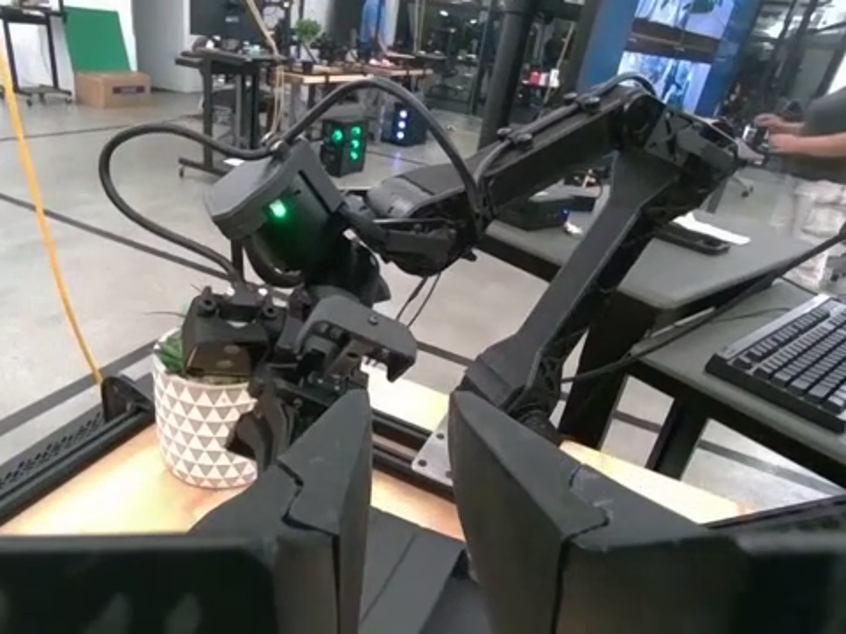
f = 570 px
Operator: Ignoring left-right and up-down, how far ahead of the fingers along the gripper's axis is the white patterned plant pot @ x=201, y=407? (Unit: mm) No need to be exact. Answer in a sentence.
Robot: The axial distance from the jaws to the white patterned plant pot is 369 mm.
Operator: What's the lateral misalignment of the white patterned plant pot relative to the jaws? (Unit: mm) No need to be exact. Answer in a sentence.
Robot: Laterally, the white patterned plant pot lies away from the gripper tips by 161 mm left.
